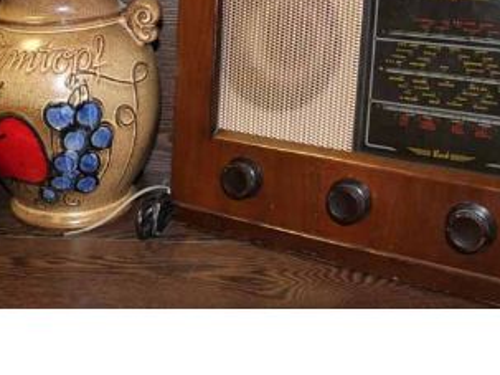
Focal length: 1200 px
(1) Could you tell me the width of the radio tuning dial at pixel (469,227), in m?
Solution: 0.040
(2) So how far away from us is the tan glazed pottery in this picture, in m?
Solution: 1.039
(3) Range to the radio tuning dial at pixel (469,227), in m?
Solution: 0.963
